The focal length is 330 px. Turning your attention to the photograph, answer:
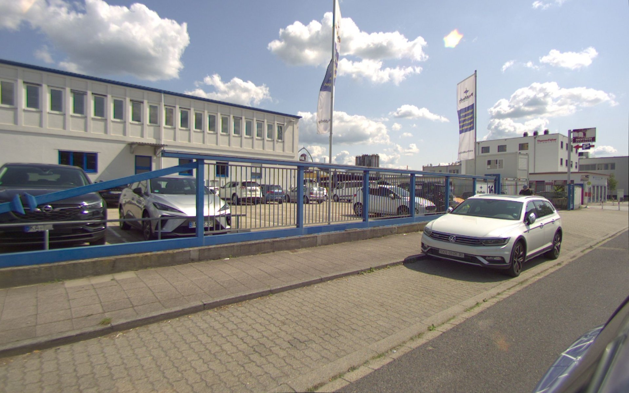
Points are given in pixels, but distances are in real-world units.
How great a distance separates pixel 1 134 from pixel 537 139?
8655cm

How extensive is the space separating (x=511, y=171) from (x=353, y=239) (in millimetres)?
33604

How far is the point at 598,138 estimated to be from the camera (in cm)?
2828

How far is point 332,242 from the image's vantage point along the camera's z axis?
8.11 meters

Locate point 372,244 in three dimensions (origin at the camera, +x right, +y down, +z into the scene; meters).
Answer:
(1.56, 1.25, 8.12)

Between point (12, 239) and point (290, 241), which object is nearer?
point (12, 239)

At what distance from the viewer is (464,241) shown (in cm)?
620

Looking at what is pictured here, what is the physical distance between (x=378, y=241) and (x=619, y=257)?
5681 millimetres

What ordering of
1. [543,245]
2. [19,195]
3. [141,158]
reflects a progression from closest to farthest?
[19,195]
[543,245]
[141,158]

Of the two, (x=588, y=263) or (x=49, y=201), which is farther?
(x=588, y=263)

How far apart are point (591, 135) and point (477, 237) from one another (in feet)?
104

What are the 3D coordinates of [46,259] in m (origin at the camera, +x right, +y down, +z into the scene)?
(-3.85, 0.94, 4.74)

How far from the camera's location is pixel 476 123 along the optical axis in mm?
15950

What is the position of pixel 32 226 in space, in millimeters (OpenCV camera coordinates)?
(-4344, 501, 5092)

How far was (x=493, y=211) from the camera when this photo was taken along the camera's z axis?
8122 millimetres

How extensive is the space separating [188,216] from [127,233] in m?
2.87

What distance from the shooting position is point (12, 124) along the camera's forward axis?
18.2 meters

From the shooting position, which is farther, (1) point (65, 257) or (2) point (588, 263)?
(2) point (588, 263)

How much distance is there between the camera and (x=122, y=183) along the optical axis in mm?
5366

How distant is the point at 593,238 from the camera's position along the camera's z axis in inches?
441

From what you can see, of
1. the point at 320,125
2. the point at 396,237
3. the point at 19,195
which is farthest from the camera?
the point at 320,125

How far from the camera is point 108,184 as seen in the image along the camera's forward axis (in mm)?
5262

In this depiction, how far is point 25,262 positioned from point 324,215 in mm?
11313
